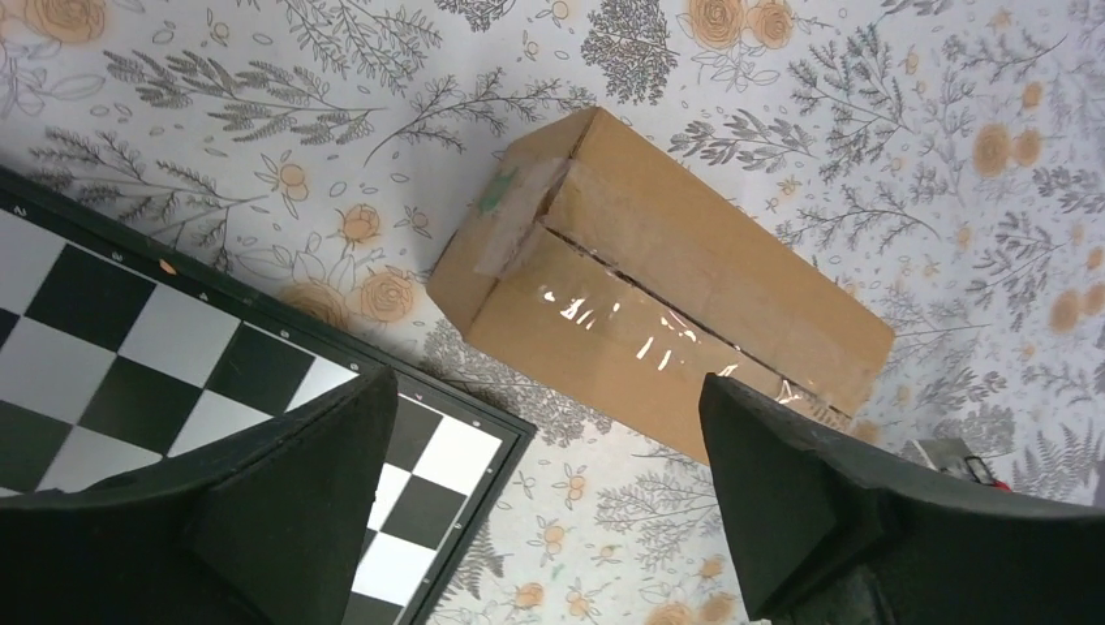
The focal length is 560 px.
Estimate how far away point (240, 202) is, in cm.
26.5
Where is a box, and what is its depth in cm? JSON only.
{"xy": [611, 280], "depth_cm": 19.7}
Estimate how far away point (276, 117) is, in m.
0.26
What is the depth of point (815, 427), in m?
0.10
